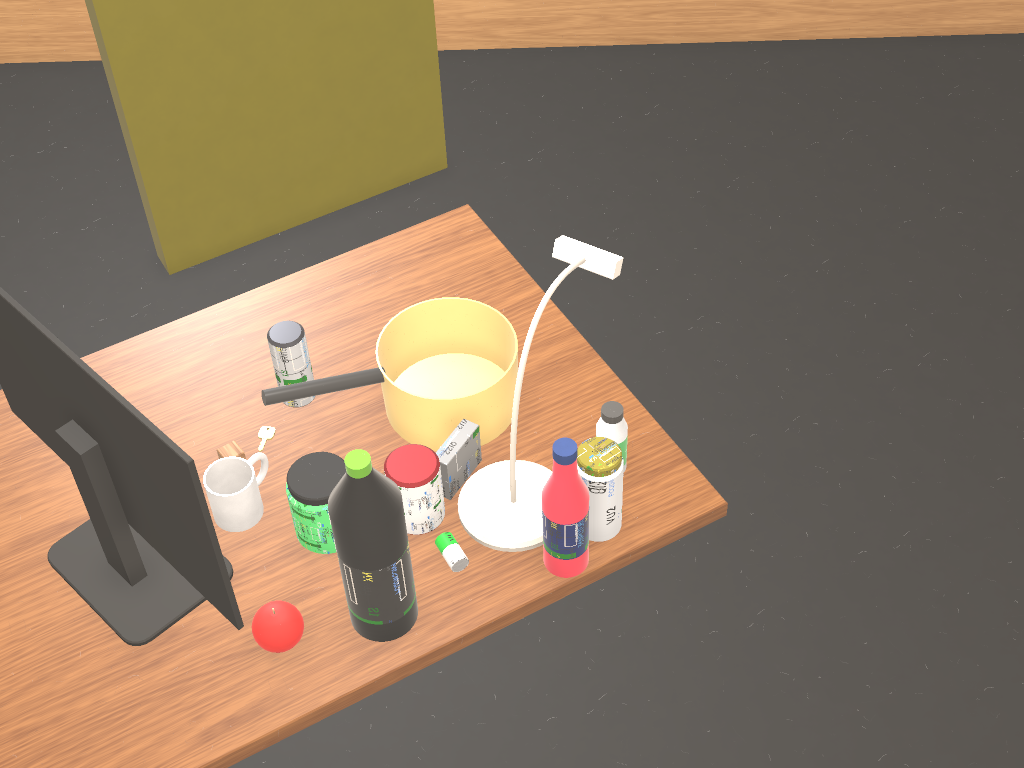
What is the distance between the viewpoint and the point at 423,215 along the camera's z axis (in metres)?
3.862

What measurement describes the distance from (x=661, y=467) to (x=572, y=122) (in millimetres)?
2233

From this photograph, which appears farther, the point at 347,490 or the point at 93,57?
the point at 93,57

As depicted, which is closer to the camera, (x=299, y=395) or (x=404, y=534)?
(x=404, y=534)

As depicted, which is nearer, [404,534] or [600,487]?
[404,534]

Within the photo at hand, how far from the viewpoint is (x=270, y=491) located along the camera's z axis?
2040mm

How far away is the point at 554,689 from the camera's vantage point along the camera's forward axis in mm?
2887

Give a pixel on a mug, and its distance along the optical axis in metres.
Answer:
[235, 491], 2.032 metres

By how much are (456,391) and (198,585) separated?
1.756 feet

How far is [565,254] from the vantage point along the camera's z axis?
6.241ft

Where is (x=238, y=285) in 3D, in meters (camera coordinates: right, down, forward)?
(-0.691, -0.249, 3.704)

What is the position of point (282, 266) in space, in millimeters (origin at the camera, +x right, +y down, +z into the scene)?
(-587, -300, 3746)

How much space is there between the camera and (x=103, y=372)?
220.6 centimetres

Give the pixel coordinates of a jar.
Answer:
[602,485]

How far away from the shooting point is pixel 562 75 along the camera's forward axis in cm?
426.1

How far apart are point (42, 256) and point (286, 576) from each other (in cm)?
215.8

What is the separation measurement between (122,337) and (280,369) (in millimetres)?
1636

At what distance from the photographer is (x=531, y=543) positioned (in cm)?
194.6

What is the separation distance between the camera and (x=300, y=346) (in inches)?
81.09
